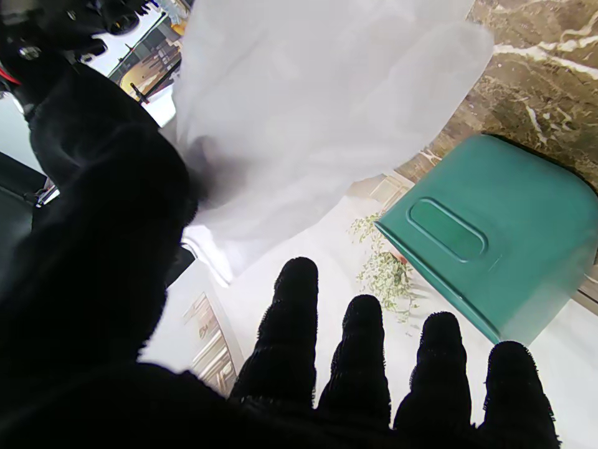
1. How much distance separates the camera from the surface at (x=356, y=289)? Give it in centimetres. Leave out the unit.
80.4
2. Assess if the surface at (x=535, y=133) is at a larger distance from the camera than the surface at (x=356, y=229).
No
3. Measure the straight-line distance from the surface at (x=535, y=133) to the surface at (x=425, y=299). Give it in centimetres. Leave out the unit.
47.6
4. Next, the distance between the surface at (x=356, y=229) and the surface at (x=356, y=289). Give it in centimetres. Leave out the unit.
16.7
5. What's the depth to the surface at (x=332, y=295)? Give it in centimetres. Leave out the unit.
84.1
6. how much behind the surface at (x=66, y=64) is the surface at (x=425, y=299)
Give it in centimetres. Leave out the unit.
46.0
7. Compute the depth of the surface at (x=78, y=34) in camera coordinates. Give it in centimetres. Leave out the unit.
21.5
